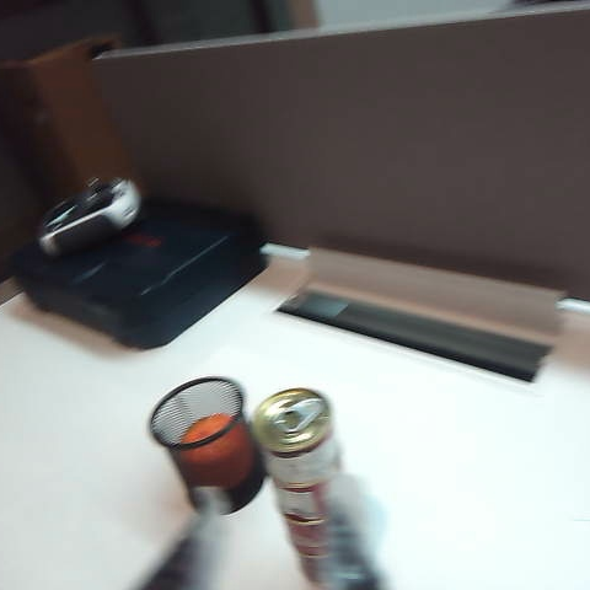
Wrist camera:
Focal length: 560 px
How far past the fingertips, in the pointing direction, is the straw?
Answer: I can't spot any straw.
Point to the top can, then give the depth in centimeters.
Answer: (291, 422), 36.7 cm
